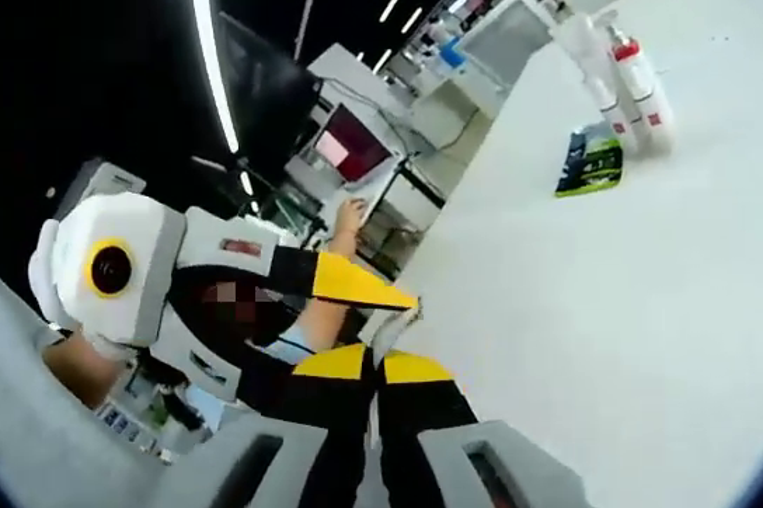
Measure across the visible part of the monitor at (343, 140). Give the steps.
True size ≈ 21.2 cm
Edges: (326, 124), (372, 169)
Size in pixels = √((372 - 326)² + (169 - 124)²) = 64 px
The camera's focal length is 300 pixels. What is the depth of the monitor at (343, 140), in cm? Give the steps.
Distance from the camera = focal length × true size / size in pixels = 300 × 21.2 / 64 = 99.4 cm
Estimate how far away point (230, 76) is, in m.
0.862
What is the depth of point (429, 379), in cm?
7.9
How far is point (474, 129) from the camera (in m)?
3.389
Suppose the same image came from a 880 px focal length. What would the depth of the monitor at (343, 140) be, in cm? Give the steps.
Distance from the camera = focal length × true size / size in pixels = 880 × 21.2 / 64 = 291.5 cm
